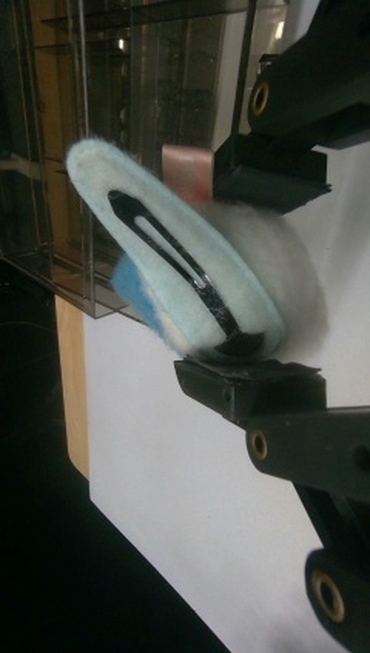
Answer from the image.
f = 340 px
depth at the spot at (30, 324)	147 centimeters
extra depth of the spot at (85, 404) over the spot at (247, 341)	46 centimeters
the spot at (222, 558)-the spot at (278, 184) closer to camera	the spot at (278, 184)
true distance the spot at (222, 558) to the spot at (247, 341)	42 centimeters
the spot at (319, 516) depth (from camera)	6 centimeters
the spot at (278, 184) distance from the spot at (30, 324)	156 centimeters
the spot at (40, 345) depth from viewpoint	151 centimeters
